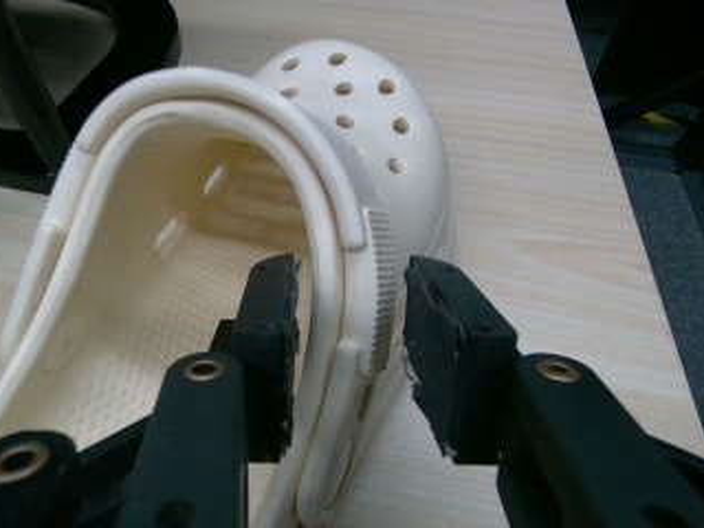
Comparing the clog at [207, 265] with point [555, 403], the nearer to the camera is point [555, 403].
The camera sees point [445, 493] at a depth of 0.158 m.
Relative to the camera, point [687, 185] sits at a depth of 1.216 m.
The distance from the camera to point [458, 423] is 0.076 m.
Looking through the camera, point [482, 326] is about 0.075 m away.
